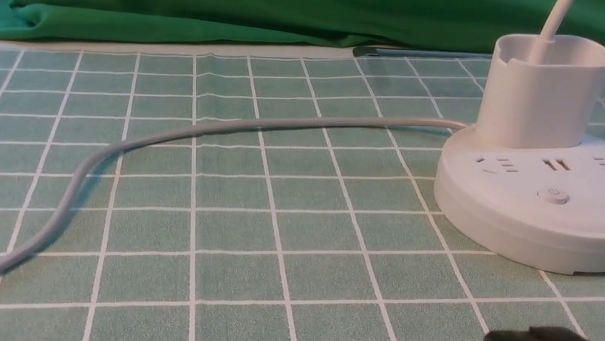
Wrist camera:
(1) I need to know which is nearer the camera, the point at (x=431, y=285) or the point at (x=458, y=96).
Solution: the point at (x=431, y=285)
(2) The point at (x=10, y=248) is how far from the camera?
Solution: 13.7 inches
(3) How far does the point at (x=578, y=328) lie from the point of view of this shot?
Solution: 13.1 inches
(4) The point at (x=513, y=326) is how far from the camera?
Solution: 13.0 inches
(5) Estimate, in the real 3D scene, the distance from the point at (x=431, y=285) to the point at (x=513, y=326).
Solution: 1.7 inches
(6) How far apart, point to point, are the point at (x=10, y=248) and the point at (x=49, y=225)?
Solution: 1.0 inches
